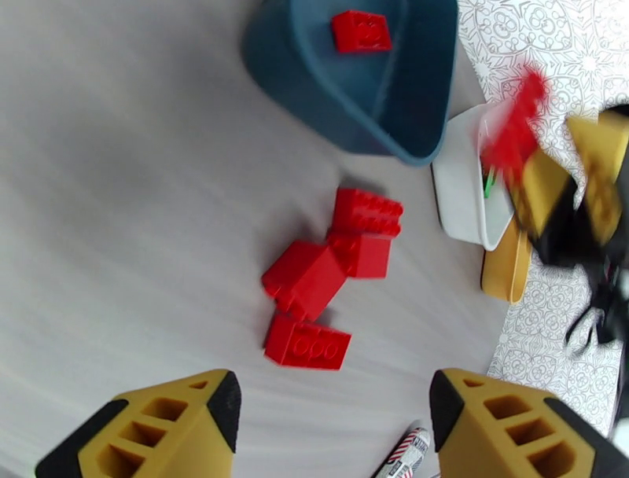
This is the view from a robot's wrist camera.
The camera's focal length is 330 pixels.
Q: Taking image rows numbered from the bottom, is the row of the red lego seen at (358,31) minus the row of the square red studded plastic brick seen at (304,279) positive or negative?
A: positive
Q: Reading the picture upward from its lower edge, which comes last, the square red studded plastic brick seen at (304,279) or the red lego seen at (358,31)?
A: the red lego
